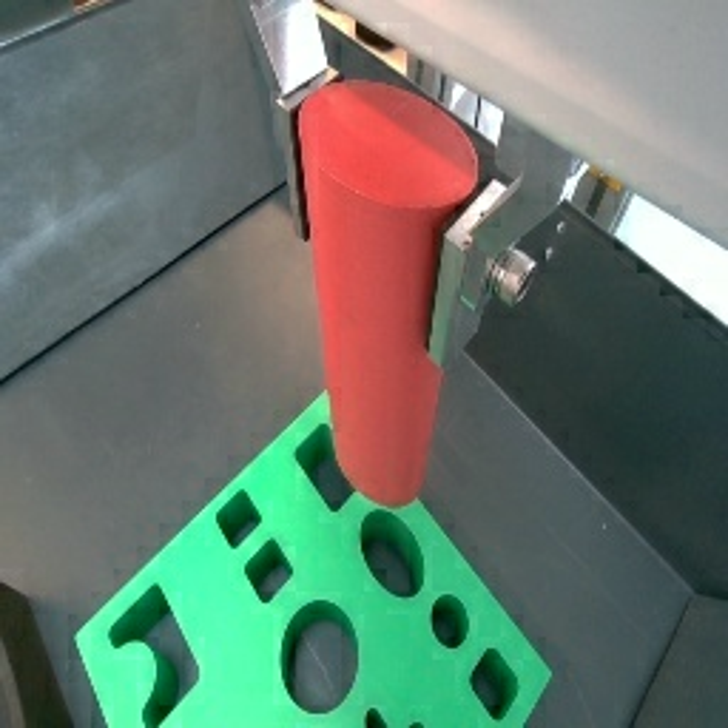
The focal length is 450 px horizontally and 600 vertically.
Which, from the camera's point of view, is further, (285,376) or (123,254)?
(123,254)

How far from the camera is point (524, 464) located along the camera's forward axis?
41.8cm

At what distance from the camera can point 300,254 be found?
1.747ft

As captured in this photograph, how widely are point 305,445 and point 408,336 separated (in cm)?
24.5

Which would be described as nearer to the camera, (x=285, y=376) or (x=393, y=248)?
(x=393, y=248)

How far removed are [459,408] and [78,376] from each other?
1.272 ft

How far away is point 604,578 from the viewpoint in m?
0.375

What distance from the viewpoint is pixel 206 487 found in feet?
1.317

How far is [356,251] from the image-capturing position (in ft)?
0.417

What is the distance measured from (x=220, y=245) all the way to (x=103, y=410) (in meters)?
0.194

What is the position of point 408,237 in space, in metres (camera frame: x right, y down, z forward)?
(0.014, -0.026, 0.120)

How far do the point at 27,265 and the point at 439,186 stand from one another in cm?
48.3

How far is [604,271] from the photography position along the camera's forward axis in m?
0.321

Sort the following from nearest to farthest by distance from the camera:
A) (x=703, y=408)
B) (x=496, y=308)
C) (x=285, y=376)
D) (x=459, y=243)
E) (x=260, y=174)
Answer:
(x=459, y=243) < (x=703, y=408) < (x=496, y=308) < (x=285, y=376) < (x=260, y=174)

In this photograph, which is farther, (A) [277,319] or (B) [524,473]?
(A) [277,319]

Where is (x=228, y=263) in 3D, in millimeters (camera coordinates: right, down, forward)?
(-150, -89, 523)

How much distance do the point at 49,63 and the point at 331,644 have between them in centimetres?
48.4

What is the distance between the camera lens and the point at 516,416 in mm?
441

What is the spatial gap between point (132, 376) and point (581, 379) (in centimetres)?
42.7

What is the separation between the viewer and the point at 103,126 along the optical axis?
46.8cm

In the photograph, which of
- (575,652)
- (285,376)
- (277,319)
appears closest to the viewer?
(575,652)

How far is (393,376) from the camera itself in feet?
0.517

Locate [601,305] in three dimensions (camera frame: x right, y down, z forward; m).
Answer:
(0.186, -0.033, 0.334)
